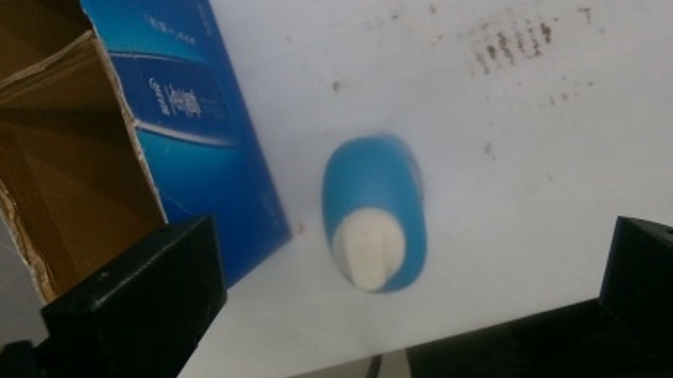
- For this photo, is the blue bottle or the blue box closer to the camera?
- The blue bottle.
- Could you tell me the width of the blue bottle?
- 49 mm.
- Between the blue box near (186, 116) and the blue bottle near (375, 213), how far is it?
- 157 mm.
